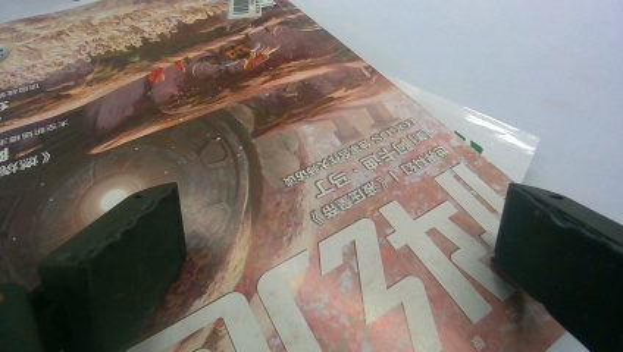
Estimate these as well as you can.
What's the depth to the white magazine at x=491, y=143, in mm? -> approximately 131 mm
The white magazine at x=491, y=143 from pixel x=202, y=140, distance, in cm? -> approximately 11.7 cm
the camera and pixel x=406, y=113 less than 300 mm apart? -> yes
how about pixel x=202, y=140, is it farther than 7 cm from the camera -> yes
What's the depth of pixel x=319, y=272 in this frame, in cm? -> approximately 9.2 cm
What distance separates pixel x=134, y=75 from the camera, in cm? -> approximately 15.0 cm
